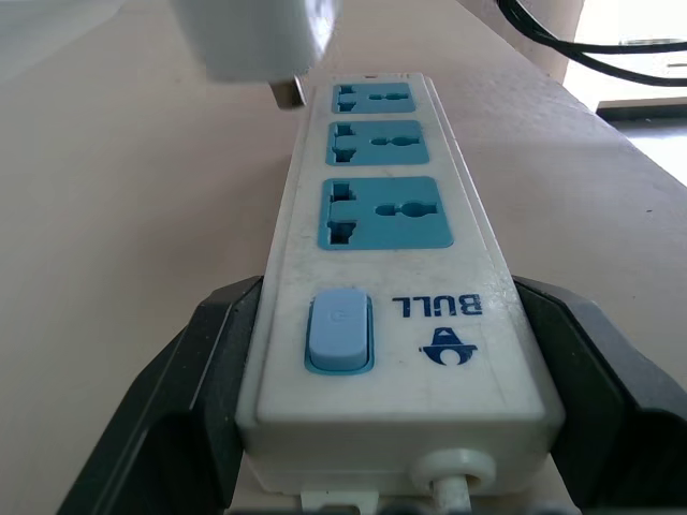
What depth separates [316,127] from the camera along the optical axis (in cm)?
15.7

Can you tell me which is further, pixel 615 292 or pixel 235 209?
pixel 235 209

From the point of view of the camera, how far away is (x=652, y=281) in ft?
0.438

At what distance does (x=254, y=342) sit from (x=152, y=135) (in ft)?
0.571

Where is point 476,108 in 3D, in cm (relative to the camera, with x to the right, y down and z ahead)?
(7.3, -8.3, 23.3)

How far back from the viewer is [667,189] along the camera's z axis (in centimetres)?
17.2

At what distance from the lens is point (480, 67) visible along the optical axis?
28.3 centimetres

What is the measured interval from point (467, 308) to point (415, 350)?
15 millimetres

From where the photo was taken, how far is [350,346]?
0.246ft

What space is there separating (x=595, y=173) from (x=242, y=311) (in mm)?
170

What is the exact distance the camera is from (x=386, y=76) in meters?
0.198

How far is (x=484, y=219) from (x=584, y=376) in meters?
0.052

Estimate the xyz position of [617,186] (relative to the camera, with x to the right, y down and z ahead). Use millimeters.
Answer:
(114, -30, 174)

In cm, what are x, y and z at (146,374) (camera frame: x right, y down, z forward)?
(-3.1, 1.8, 6.6)

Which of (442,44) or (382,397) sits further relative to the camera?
(442,44)

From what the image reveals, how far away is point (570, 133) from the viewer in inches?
8.26

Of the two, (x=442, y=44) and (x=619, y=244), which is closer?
(x=619, y=244)

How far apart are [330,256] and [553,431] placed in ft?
0.183

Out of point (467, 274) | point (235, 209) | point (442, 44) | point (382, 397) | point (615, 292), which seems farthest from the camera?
point (442, 44)

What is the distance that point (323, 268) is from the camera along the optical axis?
0.313 feet

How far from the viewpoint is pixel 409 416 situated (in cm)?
6.8

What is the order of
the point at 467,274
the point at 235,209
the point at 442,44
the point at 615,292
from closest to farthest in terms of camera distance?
1. the point at 467,274
2. the point at 615,292
3. the point at 235,209
4. the point at 442,44
